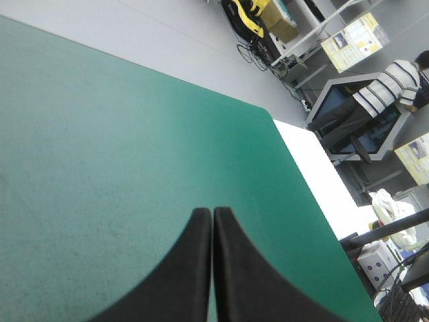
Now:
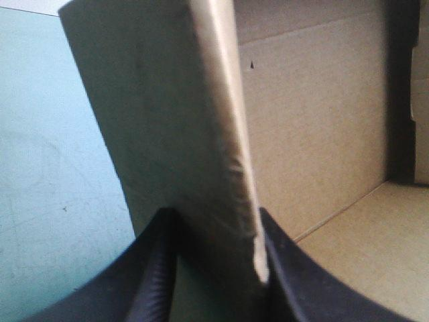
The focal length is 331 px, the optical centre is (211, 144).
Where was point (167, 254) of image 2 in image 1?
on the gripper
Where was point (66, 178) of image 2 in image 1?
[16, 215]
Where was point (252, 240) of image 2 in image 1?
moved
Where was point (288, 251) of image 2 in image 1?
on the gripper
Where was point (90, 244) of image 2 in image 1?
[43, 295]
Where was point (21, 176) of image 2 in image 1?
out of view
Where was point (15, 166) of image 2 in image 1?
out of view
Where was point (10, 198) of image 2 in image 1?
out of view
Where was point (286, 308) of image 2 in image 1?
on the gripper
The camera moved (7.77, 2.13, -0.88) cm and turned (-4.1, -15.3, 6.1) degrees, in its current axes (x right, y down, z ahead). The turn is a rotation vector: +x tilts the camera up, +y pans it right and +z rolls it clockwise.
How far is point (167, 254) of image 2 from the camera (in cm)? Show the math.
Match in image 1: it moves with the camera, so can't triangulate
Depth by eye ≈ 9.5 cm
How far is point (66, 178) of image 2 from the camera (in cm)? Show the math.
Match in image 1: (16, 215)
Lens distortion: small
Without the rotation = (16, 215) rotated by (4.1, 15.3, -6.1) degrees = (129, 198)
Disparity in x = 129 - 66 = 63 px
Pixels from centre = 129 - 211 = -82 px
Depth = (focal length * move right - pixels from centre * move ahead) / disparity = (331 * 7.77 - (-82) * (-0.88)) / 63 = (2571.87 - 72.16) / 63 = 2499.71 / 63 = 39.7 cm
